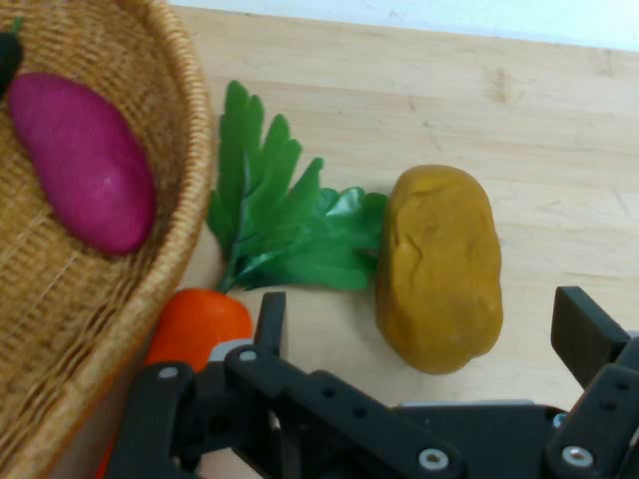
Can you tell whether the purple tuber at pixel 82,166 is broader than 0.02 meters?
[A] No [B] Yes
B
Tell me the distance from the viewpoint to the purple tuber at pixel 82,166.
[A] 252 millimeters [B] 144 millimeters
A
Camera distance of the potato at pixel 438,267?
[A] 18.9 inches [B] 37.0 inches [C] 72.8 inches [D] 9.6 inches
D
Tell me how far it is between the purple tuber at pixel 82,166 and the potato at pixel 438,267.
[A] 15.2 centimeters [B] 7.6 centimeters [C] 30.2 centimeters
A
